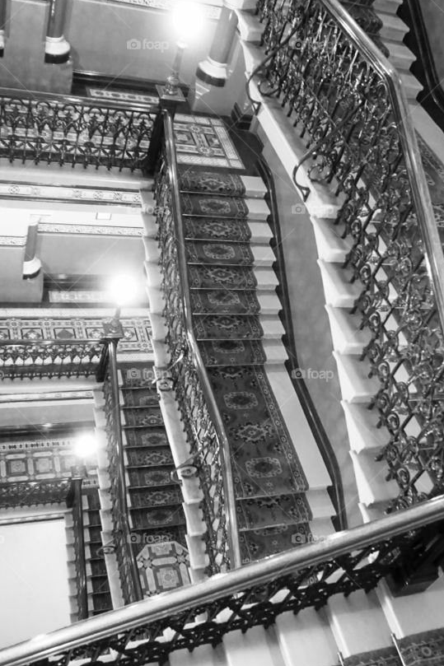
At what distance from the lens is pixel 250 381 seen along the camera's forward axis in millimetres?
5921

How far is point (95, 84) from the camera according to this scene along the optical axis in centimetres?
860

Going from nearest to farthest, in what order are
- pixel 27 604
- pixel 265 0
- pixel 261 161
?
pixel 265 0, pixel 261 161, pixel 27 604

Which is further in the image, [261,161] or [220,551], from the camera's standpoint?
[261,161]

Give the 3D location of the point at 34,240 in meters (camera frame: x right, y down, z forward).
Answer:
(-2.74, -1.35, 9.67)

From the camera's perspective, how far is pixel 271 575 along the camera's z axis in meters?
2.64

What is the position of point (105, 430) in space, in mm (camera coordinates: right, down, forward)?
(-1370, 1150, 7825)

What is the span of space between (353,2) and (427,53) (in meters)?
0.71

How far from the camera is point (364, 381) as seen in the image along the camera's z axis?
3889 mm

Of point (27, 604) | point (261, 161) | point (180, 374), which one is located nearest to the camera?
point (180, 374)

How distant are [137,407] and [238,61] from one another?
14.9 ft

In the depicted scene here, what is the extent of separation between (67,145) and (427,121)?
127 inches

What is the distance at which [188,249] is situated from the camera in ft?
20.2

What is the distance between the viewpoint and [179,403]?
18.7 feet

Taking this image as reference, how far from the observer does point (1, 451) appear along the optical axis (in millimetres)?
10509

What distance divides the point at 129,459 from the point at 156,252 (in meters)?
2.60

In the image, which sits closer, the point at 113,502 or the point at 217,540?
the point at 217,540

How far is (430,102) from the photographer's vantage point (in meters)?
5.21

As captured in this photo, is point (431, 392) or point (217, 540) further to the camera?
point (217, 540)

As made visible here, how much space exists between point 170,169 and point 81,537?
17.0 feet

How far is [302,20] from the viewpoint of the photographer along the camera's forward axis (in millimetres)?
4235

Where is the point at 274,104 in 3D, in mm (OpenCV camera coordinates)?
(393, -1702, 4820)

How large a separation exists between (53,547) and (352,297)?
285 inches
